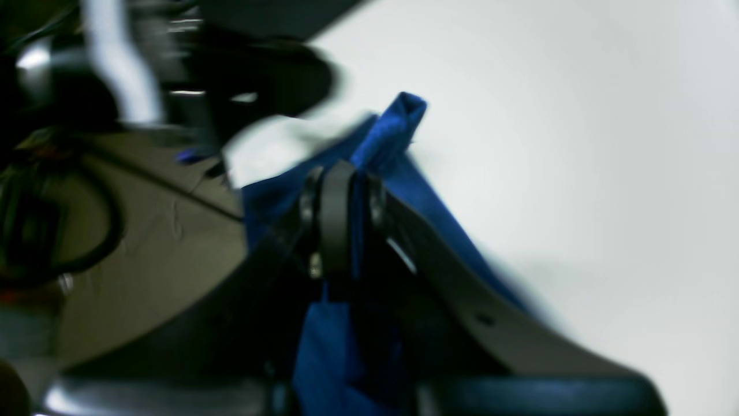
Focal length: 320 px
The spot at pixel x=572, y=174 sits 0.19 metres from the camera.
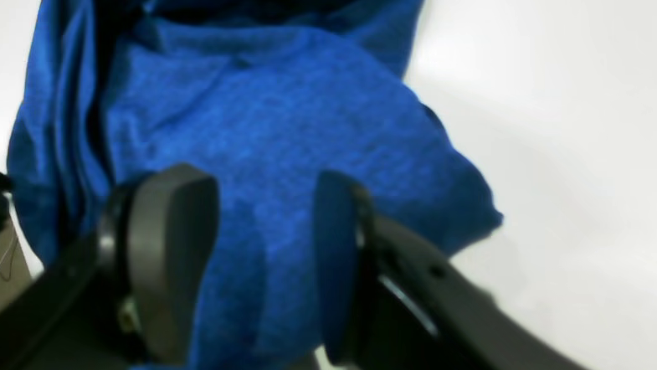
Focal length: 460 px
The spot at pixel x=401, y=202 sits 0.12 metres from the camera.
